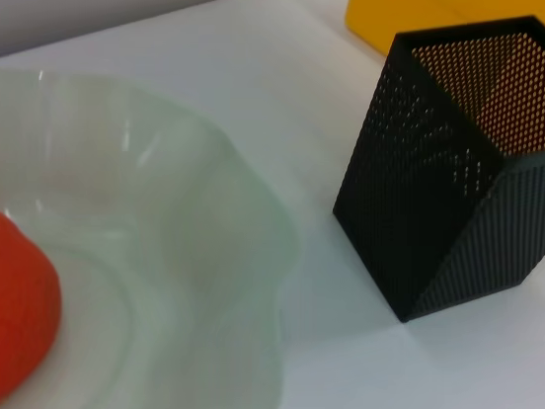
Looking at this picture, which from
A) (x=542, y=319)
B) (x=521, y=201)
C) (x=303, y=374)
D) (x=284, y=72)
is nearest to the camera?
(x=521, y=201)

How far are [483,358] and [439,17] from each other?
0.663ft

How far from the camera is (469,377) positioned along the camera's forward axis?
0.884 ft

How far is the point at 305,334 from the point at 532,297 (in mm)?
119

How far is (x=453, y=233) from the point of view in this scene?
0.766 ft

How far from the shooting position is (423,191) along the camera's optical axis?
243 mm

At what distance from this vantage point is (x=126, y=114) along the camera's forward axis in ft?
0.943

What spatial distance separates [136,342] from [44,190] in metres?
0.091

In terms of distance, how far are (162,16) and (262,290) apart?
0.806 ft

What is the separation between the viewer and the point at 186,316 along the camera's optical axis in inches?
10.44

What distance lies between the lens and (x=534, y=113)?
0.878 feet

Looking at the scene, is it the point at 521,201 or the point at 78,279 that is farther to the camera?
the point at 78,279

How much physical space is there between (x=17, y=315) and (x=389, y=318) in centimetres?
16.1

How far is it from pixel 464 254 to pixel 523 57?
9.2 centimetres

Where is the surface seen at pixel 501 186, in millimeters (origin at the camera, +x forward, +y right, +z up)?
(211, 79, 6)

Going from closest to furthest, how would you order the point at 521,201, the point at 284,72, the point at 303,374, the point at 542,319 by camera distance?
the point at 521,201 < the point at 303,374 < the point at 542,319 < the point at 284,72

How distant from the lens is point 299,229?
0.310m

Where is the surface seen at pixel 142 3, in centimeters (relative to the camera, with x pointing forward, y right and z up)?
(40.8, -8.8, 13.7)

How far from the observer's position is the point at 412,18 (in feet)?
1.254

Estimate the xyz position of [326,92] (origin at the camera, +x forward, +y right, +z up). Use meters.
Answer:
(0.387, 0.034, 0.072)

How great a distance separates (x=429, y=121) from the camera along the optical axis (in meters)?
0.229

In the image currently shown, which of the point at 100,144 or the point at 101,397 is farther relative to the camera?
the point at 100,144

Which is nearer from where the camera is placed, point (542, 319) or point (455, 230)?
point (455, 230)
